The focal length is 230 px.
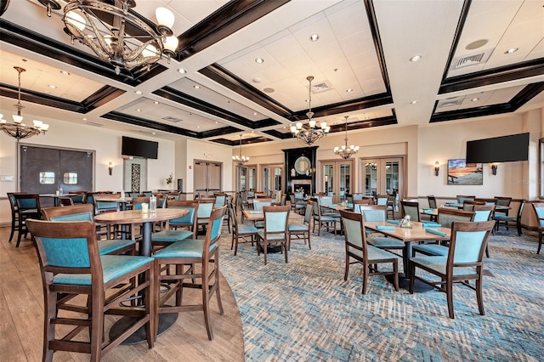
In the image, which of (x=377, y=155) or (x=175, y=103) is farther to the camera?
(x=377, y=155)

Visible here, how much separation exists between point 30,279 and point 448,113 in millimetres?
10198

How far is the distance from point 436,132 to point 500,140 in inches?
66.9

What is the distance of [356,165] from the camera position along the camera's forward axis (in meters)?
9.38

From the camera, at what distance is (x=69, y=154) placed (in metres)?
7.62

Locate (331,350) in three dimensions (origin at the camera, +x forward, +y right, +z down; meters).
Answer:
(1.82, 0.46, 1.33)

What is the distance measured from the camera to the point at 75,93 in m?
5.83

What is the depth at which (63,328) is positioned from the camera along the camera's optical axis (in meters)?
2.09

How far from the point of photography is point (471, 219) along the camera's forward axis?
3.21m

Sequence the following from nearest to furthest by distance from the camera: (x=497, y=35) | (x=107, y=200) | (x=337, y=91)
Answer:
(x=497, y=35)
(x=107, y=200)
(x=337, y=91)

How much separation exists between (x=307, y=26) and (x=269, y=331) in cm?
379

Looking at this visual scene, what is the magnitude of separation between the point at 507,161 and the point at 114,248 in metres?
9.16

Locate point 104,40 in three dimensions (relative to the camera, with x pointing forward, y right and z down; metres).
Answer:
(2.45, -1.76, -1.49)

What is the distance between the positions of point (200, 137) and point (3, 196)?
20.5 feet

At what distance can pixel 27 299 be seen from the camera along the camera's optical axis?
254 centimetres

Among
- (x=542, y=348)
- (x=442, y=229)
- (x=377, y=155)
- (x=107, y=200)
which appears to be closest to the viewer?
(x=542, y=348)

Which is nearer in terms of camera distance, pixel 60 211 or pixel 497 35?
pixel 60 211

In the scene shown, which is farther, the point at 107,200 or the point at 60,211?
the point at 107,200

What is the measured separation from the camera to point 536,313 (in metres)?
2.35

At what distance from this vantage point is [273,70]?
462 centimetres

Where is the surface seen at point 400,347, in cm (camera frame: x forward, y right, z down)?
(185, 103, 133)

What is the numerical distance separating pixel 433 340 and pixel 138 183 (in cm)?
1022

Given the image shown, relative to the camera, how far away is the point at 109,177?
27.9 ft
